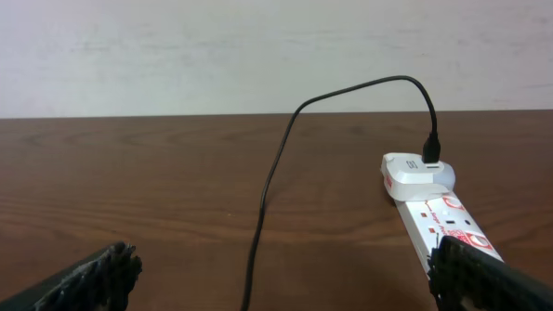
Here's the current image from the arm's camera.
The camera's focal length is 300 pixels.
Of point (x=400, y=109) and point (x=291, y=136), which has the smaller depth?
point (x=291, y=136)
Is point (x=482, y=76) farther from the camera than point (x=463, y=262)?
yes
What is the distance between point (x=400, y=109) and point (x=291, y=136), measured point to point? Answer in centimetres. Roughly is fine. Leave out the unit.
24
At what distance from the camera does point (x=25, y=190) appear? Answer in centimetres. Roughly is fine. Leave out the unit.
43
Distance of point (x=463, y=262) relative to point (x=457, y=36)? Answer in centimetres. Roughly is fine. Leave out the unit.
58
